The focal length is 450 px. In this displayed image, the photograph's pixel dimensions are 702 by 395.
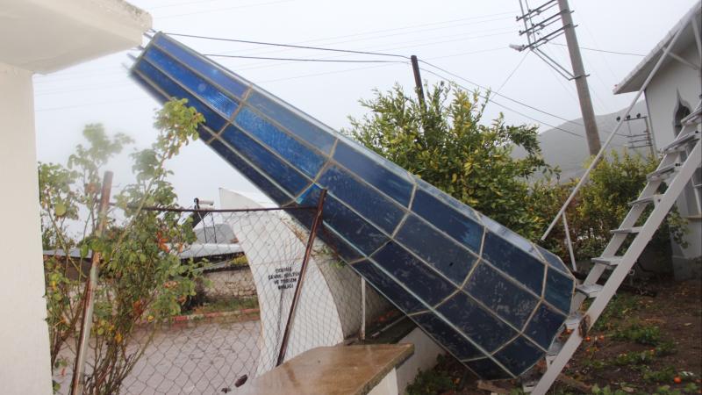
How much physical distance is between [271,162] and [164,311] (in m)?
1.25

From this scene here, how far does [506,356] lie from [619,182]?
4857 mm

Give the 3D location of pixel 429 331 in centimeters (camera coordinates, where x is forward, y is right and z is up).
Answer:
(332, 58, -99)

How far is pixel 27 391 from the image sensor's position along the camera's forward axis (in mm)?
1497

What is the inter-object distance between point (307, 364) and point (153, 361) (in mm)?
6638

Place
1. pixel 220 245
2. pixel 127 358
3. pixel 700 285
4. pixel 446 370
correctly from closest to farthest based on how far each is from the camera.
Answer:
pixel 700 285, pixel 127 358, pixel 446 370, pixel 220 245

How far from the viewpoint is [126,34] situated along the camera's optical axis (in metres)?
1.62

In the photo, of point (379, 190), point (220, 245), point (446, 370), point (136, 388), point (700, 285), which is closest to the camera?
point (700, 285)

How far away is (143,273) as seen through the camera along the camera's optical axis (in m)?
1.96

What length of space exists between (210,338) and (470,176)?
22.4 ft

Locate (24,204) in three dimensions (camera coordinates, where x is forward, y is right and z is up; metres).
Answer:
(1.55, -1.14, -0.02)

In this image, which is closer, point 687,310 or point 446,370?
point 687,310

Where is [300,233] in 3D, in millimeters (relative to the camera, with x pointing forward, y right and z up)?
(4453, -503, -355)

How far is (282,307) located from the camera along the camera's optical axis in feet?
15.0

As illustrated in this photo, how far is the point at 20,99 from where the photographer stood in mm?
1588

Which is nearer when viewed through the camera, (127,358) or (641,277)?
(127,358)

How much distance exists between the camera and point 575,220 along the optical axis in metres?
6.88

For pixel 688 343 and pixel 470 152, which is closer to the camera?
pixel 688 343

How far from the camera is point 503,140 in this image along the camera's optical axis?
5.15m

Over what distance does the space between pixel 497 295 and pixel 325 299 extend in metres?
1.79

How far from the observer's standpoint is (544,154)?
611 centimetres

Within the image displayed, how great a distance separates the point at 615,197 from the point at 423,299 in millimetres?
5119

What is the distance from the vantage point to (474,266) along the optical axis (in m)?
2.86
